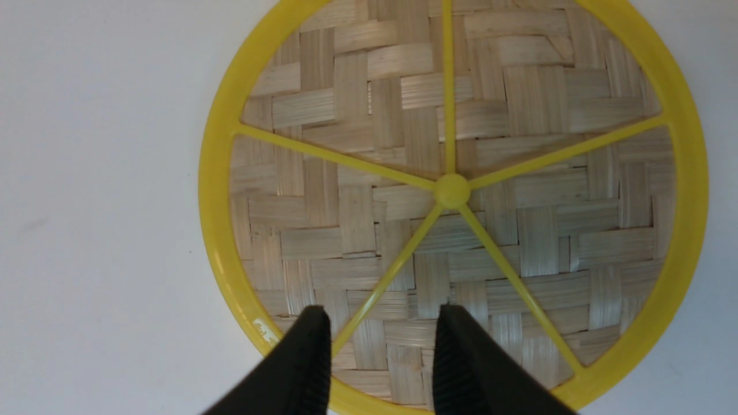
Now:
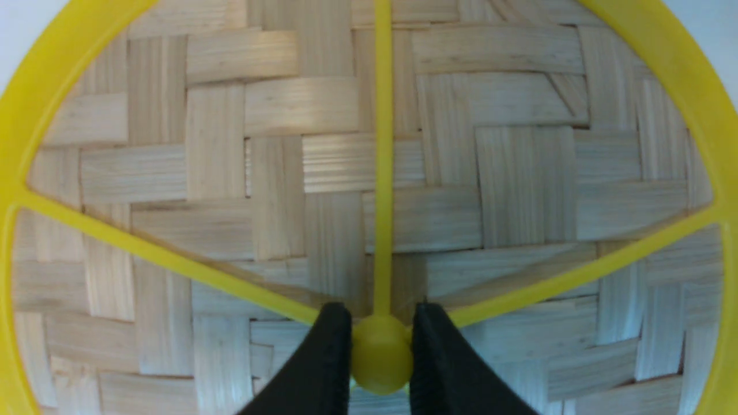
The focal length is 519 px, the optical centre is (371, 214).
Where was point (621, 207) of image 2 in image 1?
[598, 113]
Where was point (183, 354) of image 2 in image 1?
[332, 212]
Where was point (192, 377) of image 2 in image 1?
[338, 225]
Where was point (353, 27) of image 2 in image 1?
[429, 16]
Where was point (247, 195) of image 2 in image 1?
[369, 113]
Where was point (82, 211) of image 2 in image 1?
[273, 132]
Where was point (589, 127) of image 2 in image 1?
[574, 66]
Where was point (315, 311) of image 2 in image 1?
[410, 175]
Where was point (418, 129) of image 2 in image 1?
[468, 69]
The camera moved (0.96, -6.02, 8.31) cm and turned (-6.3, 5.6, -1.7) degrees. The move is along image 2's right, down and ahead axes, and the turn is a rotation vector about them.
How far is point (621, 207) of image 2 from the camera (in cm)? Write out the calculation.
Match in image 1: (598, 113)
Lens distortion: small
Corrected for the turn = (598, 113) rotated by (6.3, -5.6, 1.7) degrees = (549, 63)
Shift in y = 63 - 207 = -144 px
Pixels from centre = 63 - 214 = -151 px
Depth = (focal length * move down - pixels from centre * move ahead) / shift = (519 * (-6.02) - (-151) * 8.31) / (-144) = (-3124.38 - (-1254.81)) / (-144) = -1869.57 / (-144) = 13.0 cm
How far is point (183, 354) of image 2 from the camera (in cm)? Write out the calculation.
Match in image 1: (332, 212)
Lens distortion: small
Corrected for the turn = (332, 212) rotated by (6.3, -5.6, 1.7) degrees = (281, 152)
Shift in y = 152 - 354 = -202 px
Pixels from centre = 152 - 214 = -62 px
Depth = (focal length * move down - pixels from centre * move ahead) / shift = (519 * (-6.02) - (-62) * 8.31) / (-202) = (-3124.38 - (-515.22)) / (-202) = -2609.16 / (-202) = 12.9 cm
